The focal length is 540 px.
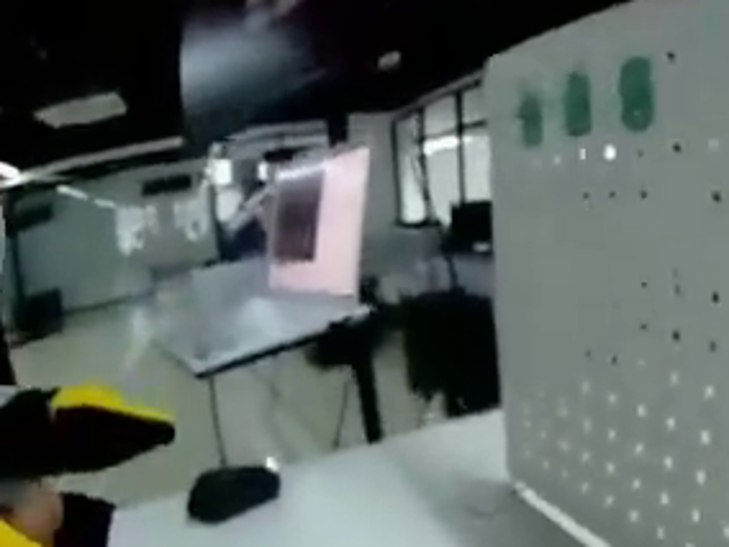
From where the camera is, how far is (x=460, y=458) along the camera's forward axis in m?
0.528

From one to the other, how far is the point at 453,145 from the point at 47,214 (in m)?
4.294

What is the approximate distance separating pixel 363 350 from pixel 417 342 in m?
1.995

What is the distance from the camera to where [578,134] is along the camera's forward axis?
319mm

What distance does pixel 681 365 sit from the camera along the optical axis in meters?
0.256

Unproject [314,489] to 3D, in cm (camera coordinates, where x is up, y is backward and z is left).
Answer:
(-20.8, -50.6, 5.6)

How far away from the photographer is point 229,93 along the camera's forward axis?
86.3 centimetres

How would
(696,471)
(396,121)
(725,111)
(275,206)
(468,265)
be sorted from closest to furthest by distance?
(725,111) < (696,471) < (275,206) < (468,265) < (396,121)

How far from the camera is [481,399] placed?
262.1cm

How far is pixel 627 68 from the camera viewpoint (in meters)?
0.271

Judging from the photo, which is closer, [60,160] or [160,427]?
[160,427]

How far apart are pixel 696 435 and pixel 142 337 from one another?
5443mm

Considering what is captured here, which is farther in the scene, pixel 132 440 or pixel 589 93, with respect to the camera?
pixel 589 93

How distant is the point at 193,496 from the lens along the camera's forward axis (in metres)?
0.473

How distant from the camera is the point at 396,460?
54.3cm

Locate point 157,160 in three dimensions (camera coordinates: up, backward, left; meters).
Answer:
(1.219, -5.284, 2.165)

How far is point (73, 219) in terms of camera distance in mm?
5222

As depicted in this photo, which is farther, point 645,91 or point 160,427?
point 645,91

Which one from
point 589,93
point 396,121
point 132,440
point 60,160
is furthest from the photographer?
point 396,121

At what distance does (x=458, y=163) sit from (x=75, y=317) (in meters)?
4.192

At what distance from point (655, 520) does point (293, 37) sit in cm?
72.0

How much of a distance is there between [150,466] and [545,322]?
2850 mm

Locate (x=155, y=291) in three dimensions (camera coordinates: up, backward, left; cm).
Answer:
(-9.6, -528.2, 214.8)
